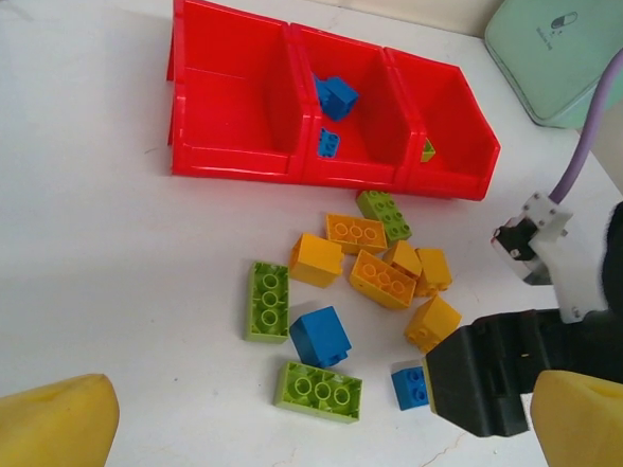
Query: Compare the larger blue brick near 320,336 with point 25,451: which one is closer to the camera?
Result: point 25,451
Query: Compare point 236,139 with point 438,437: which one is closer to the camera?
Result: point 438,437
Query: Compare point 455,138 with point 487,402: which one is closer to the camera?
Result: point 487,402
